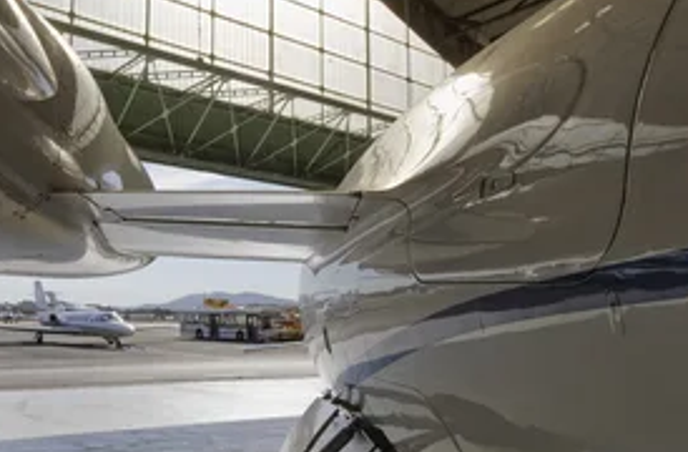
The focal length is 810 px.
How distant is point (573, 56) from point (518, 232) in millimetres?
464

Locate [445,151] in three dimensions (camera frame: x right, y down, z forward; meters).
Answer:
(0.30, -0.23, 2.54)

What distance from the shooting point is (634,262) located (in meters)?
1.56

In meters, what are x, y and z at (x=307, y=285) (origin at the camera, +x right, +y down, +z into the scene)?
(-0.22, 0.34, 4.70)

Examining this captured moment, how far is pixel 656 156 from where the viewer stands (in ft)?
5.10

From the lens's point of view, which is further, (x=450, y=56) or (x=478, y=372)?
(x=450, y=56)

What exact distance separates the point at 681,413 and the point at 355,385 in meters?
2.11

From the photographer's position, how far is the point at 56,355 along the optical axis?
89.9 feet

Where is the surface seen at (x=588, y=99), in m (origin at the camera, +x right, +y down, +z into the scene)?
(0.52, -0.27, 1.83)

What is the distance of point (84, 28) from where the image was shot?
14.4 metres

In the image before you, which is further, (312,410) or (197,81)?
(197,81)

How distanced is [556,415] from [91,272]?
11.5 ft

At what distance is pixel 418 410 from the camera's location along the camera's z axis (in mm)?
2641

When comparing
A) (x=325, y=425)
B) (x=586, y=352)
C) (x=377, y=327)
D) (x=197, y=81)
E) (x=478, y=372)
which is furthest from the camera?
(x=197, y=81)

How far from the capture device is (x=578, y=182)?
68.2 inches

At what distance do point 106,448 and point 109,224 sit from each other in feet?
20.5

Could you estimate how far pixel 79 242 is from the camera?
12.6 ft

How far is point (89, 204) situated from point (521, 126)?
2.12m

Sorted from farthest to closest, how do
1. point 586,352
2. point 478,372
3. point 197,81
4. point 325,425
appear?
point 197,81, point 325,425, point 478,372, point 586,352

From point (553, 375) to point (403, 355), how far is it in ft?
2.87

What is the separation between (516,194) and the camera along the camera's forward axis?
76.6 inches

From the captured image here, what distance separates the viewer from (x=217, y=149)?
2010 cm
